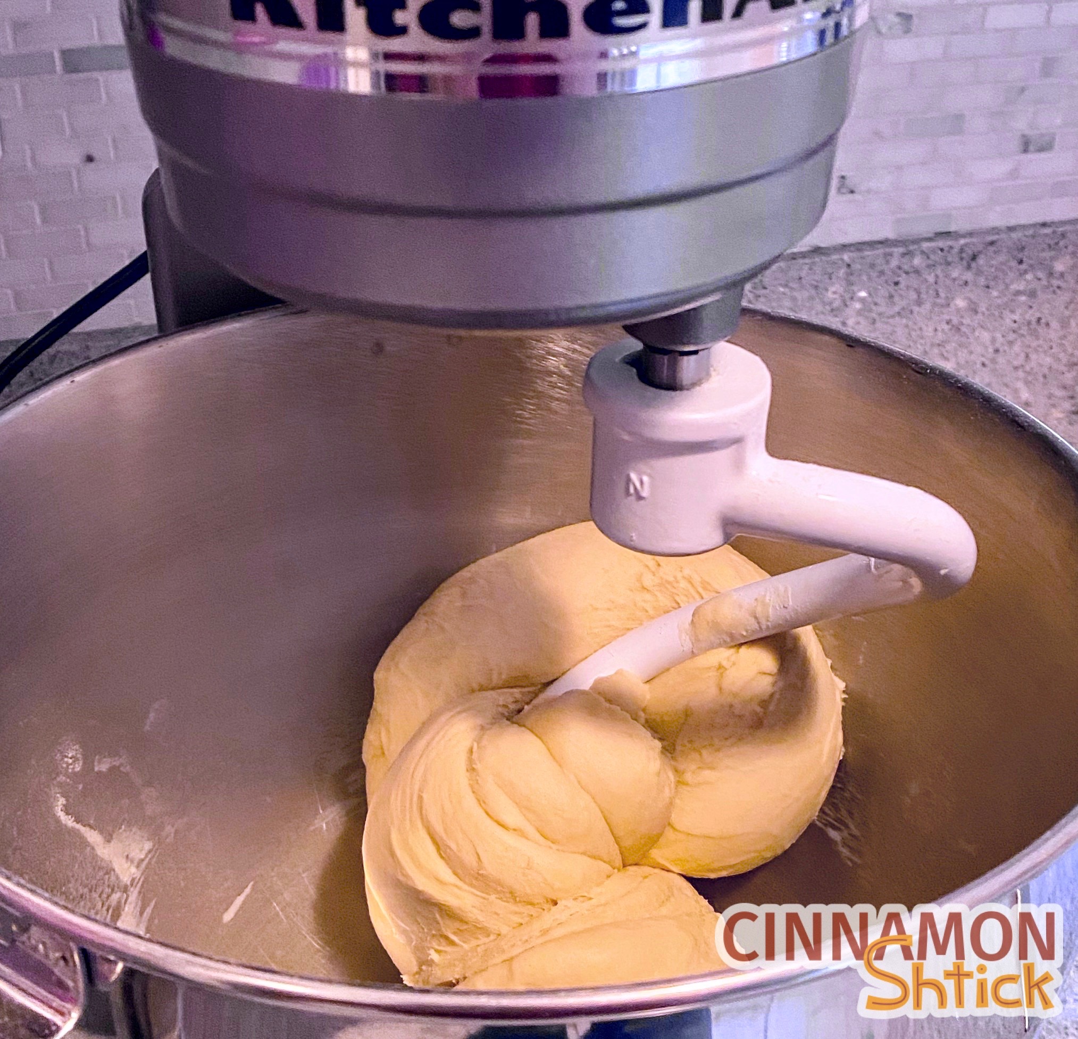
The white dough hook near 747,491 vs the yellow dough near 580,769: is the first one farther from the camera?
no
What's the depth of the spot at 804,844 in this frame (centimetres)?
around 47.0 centimetres
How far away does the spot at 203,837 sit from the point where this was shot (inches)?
around 18.5 inches
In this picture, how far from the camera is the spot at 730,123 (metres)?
around 0.266 metres
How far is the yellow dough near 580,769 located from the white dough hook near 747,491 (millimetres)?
around 125 millimetres
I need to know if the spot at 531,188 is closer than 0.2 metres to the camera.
no
